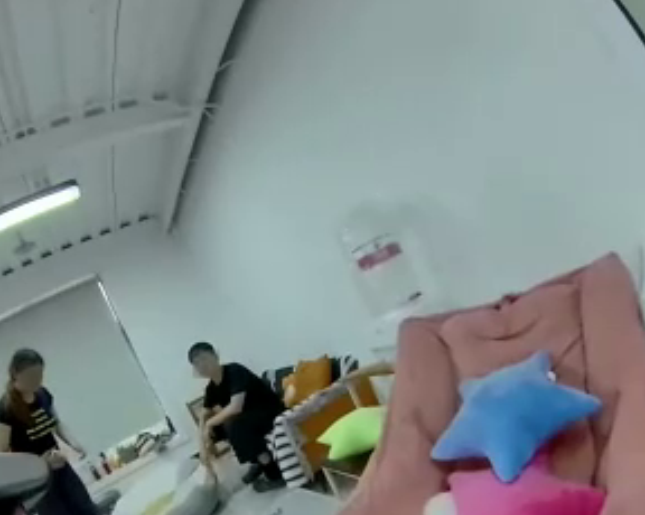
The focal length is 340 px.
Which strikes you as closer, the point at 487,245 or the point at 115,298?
the point at 487,245

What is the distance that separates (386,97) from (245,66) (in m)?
1.12

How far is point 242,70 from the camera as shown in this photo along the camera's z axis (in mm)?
2166

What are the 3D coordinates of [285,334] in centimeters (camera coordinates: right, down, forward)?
(-29.5, 61.6, 269.6)

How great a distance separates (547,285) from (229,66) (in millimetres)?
2298

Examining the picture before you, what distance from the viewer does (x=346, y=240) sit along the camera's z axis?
5.049ft

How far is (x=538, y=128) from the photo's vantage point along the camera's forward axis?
106.2 centimetres

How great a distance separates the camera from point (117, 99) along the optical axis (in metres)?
2.18

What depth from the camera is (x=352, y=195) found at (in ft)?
5.82

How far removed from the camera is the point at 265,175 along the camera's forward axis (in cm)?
231.0

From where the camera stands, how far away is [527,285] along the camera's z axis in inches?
46.92

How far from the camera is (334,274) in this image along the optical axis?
2.03 m

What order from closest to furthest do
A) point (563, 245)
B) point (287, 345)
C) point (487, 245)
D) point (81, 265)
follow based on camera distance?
1. point (563, 245)
2. point (487, 245)
3. point (287, 345)
4. point (81, 265)

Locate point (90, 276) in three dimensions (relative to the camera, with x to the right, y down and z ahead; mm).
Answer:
(-2660, 68, 3470)

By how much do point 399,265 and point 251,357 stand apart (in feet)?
7.77

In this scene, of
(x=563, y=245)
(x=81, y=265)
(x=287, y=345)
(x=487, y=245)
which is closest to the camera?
(x=563, y=245)

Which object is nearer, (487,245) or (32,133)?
(487,245)

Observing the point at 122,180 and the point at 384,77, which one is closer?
the point at 384,77

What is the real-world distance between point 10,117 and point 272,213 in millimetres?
1806

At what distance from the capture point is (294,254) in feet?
7.51

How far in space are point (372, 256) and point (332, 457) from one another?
0.83 metres

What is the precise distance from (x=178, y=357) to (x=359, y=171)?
304.6 cm

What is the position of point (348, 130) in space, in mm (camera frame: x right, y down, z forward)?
(126, -605, 1684)
